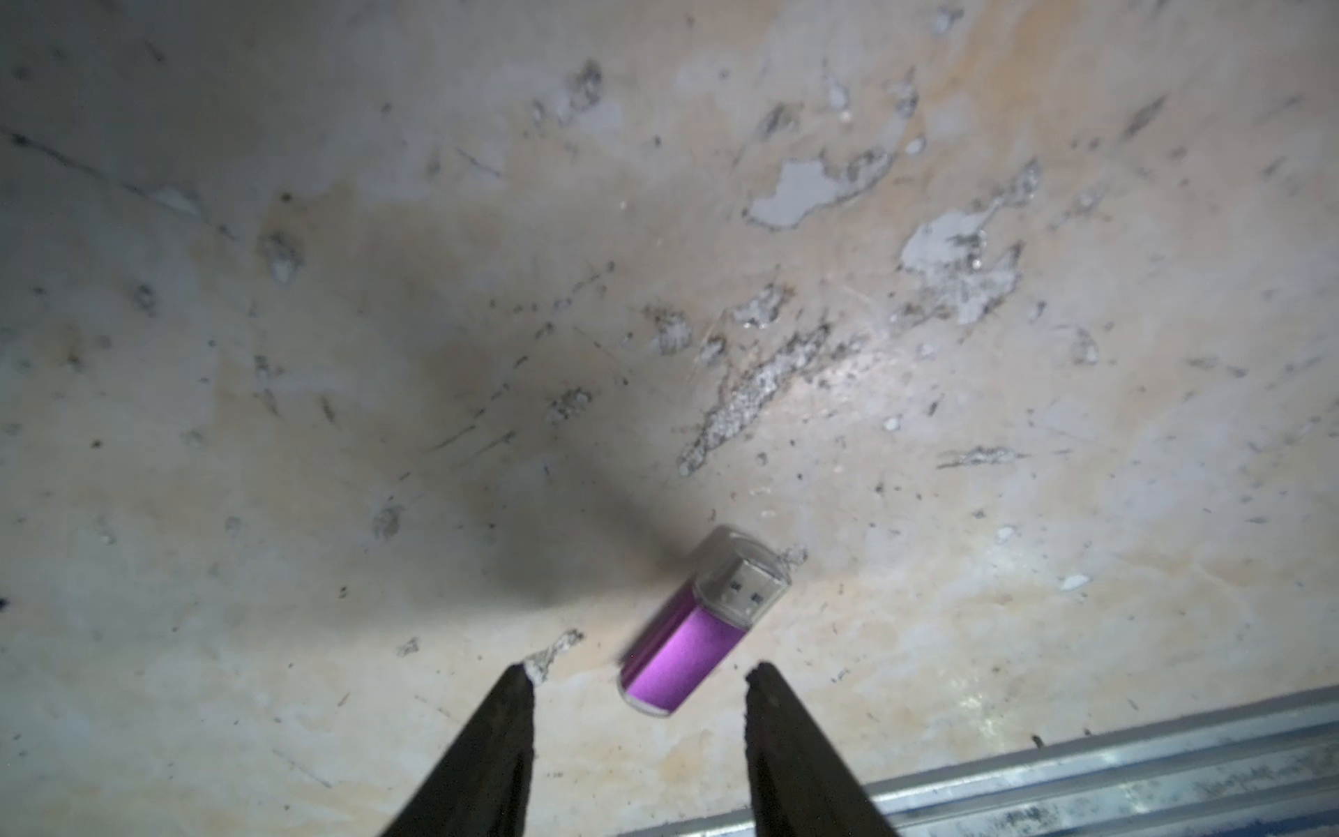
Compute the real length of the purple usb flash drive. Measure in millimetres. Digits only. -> 50
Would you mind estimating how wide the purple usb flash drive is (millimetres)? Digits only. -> 18
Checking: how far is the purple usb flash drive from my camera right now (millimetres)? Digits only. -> 108
